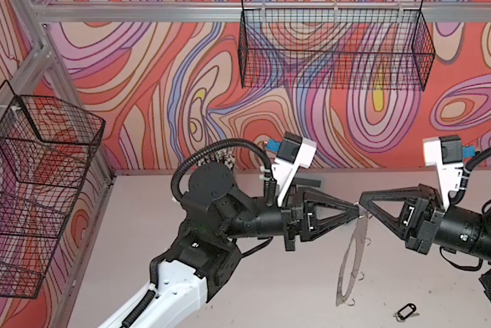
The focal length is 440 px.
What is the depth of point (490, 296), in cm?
55.4
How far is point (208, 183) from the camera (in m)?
0.549
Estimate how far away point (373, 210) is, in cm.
60.5
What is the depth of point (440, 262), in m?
0.616
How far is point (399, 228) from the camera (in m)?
0.593
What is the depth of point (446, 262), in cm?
61.7
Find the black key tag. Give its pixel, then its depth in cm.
(404, 313), 96.3 cm
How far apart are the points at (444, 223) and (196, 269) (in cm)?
32.0
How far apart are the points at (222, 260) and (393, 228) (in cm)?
23.1
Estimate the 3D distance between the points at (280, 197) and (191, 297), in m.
0.170
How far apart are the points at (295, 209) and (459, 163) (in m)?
0.214
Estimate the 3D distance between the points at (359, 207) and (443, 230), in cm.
11.5
